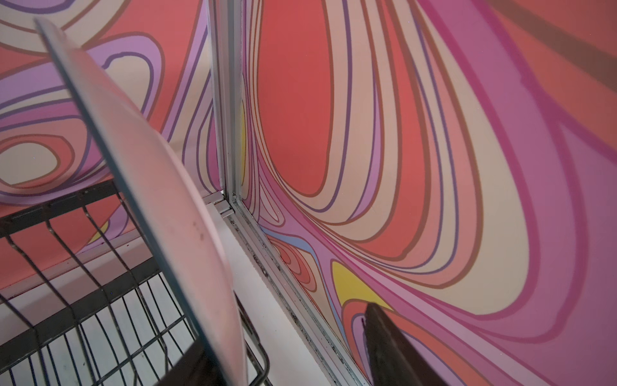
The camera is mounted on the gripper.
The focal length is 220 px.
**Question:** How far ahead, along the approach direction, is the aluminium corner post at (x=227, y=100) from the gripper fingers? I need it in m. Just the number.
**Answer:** 0.326

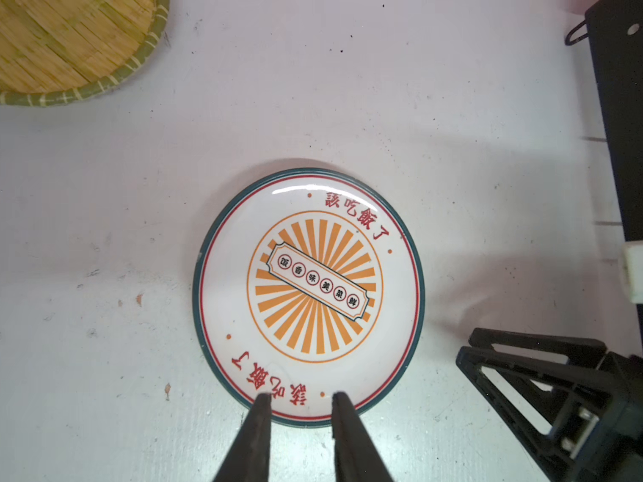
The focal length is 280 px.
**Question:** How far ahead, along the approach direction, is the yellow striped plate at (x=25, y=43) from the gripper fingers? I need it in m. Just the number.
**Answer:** 0.176

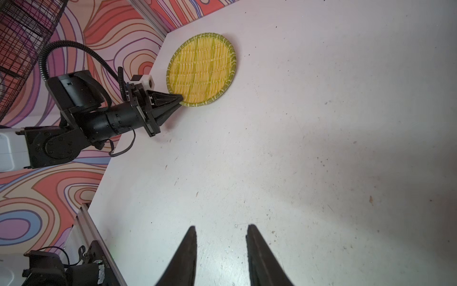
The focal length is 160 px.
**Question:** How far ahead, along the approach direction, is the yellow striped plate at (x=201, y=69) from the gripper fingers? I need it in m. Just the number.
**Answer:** 0.400

